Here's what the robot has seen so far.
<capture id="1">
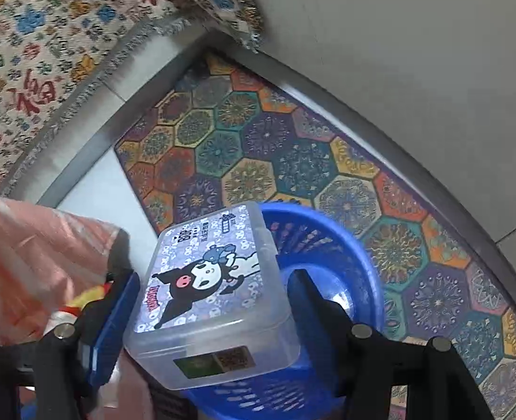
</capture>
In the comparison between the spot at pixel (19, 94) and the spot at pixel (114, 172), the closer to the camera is the spot at pixel (19, 94).
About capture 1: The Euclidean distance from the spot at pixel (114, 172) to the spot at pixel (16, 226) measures 52.6 centimeters.
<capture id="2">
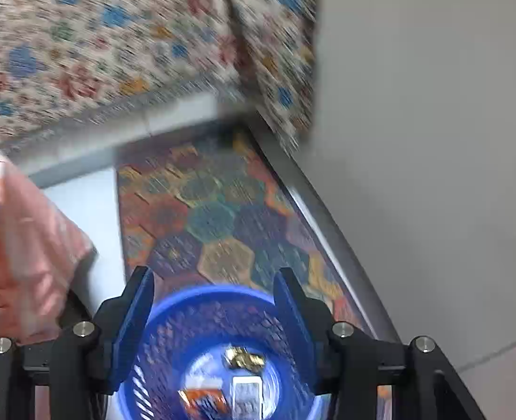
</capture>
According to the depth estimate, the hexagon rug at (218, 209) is 77.1 centimeters from the camera.
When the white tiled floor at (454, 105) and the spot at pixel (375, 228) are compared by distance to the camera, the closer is the white tiled floor at (454, 105).
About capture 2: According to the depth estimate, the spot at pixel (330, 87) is 48.6 centimeters from the camera.
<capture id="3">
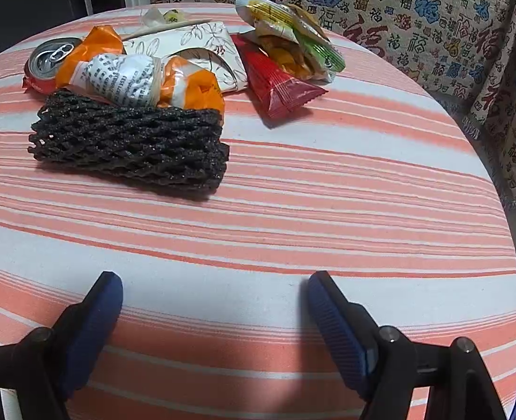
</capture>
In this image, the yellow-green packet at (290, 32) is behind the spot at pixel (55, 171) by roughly 5.0 centimeters.
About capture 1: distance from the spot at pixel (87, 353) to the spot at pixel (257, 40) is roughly 59.4 centimeters
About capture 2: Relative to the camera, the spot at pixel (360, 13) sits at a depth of 33.7 centimeters.
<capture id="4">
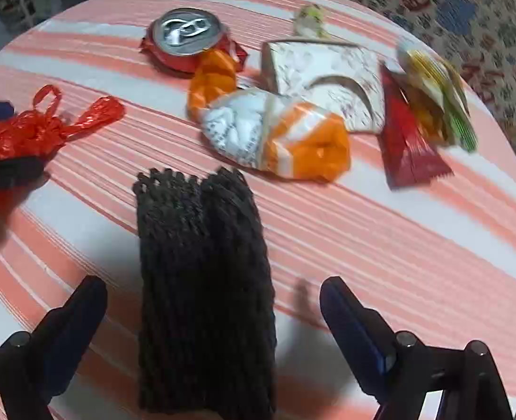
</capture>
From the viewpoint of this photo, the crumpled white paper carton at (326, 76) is 17.3 centimeters away.
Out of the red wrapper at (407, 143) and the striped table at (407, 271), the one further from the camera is the red wrapper.
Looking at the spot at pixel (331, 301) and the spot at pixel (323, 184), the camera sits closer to the spot at pixel (331, 301).
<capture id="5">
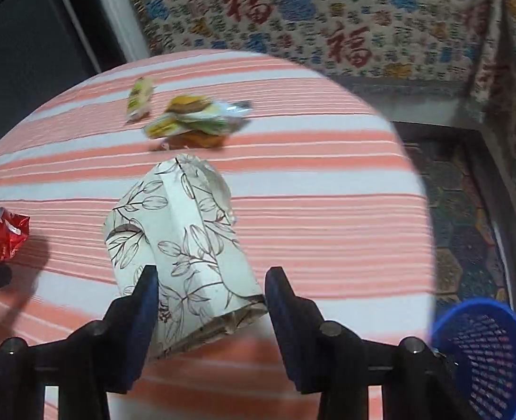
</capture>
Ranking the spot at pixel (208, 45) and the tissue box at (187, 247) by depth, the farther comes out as the spot at pixel (208, 45).
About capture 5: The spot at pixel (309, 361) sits 6.9 centimeters from the camera.
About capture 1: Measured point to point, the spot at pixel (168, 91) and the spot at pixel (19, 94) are 47.4 centimeters apart.
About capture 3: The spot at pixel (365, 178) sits 14.9 centimeters from the camera.
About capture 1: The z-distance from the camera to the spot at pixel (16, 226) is 30.8 centimeters.
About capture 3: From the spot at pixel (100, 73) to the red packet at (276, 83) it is 11.1 centimeters.
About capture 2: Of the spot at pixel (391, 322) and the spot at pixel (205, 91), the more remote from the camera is the spot at pixel (205, 91).
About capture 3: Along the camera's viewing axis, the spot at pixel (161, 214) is 12.2 centimeters out.
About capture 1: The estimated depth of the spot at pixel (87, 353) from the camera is 6.5 centimeters.
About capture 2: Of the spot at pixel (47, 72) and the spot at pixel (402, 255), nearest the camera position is the spot at pixel (402, 255).
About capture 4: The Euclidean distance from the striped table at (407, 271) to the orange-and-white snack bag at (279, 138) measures 10.0 centimeters.
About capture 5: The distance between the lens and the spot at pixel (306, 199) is 21.4 centimeters.
